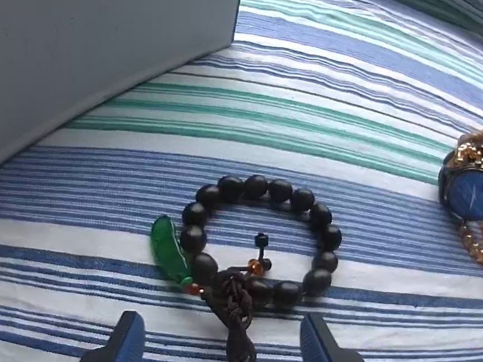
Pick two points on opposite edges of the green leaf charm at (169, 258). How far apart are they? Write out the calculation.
True size ~ 3.2 cm
Edge pixels: (155, 219), (179, 285)
Apparent size = sqrt((179 - 155)**2 + (285 - 219)**2) = 70 px
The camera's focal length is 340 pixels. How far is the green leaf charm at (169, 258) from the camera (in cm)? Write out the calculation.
Distance = focal length * true size / apparent size = 340 * 3.2 / 70 = 15.5 cm
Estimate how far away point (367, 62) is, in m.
0.26
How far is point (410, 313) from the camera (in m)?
0.15
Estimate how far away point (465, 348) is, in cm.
14.3
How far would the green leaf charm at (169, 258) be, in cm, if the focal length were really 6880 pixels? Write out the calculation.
Distance = focal length * true size / apparent size = 6880 * 3.2 / 70 = 314.5 cm
